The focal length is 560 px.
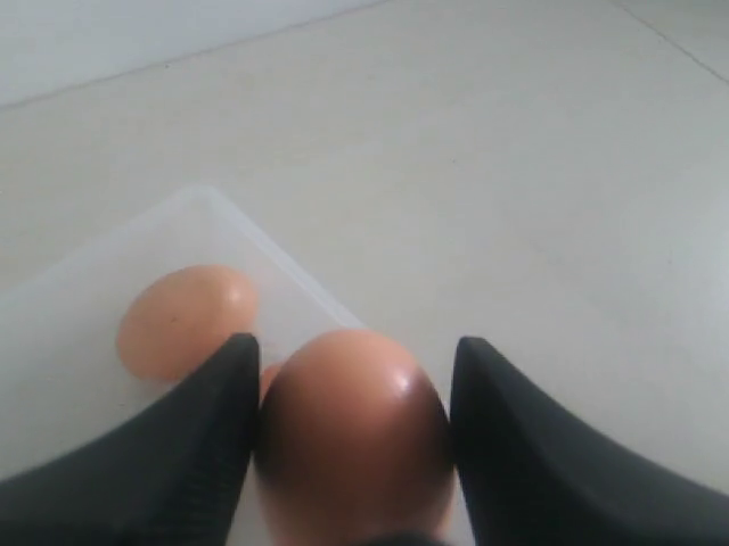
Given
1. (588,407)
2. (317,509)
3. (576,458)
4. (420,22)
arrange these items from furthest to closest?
(420,22), (588,407), (317,509), (576,458)

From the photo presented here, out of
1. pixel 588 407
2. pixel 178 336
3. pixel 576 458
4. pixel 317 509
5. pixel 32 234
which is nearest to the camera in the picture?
pixel 576 458

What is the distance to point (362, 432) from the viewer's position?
0.108 m

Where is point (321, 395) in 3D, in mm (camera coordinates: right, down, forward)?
(-8, 30, 113)

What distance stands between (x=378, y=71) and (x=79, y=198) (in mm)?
214

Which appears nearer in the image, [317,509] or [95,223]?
[317,509]

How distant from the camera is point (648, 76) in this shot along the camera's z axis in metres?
0.422

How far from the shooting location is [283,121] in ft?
1.191

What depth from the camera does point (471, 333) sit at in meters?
0.282

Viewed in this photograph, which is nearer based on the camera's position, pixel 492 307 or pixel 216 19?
pixel 492 307

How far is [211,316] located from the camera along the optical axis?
0.752ft

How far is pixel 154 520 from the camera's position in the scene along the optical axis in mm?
67

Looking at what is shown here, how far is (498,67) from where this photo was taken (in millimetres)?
414

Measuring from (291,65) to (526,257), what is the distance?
8.33 inches

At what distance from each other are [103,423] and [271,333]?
0.266ft

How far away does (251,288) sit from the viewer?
0.249 m

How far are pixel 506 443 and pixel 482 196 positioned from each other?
0.266 metres

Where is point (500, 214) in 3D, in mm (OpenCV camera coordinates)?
(81, -20, 331)

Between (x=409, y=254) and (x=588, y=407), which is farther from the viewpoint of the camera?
(x=409, y=254)

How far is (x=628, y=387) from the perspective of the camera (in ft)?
0.890

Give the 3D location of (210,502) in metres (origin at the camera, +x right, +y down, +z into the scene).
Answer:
(-0.024, 0.041, 0.090)

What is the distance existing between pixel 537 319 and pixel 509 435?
8.61 inches

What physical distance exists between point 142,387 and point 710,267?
0.306m
